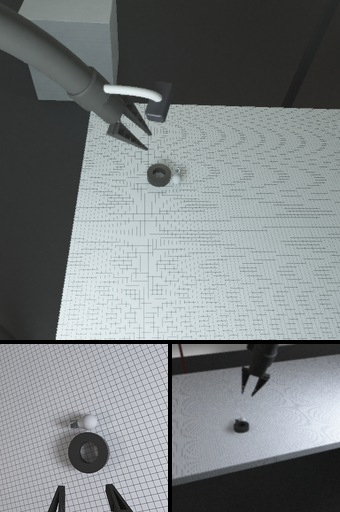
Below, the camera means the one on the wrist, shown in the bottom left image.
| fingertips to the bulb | 15 cm. |
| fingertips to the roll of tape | 14 cm. |
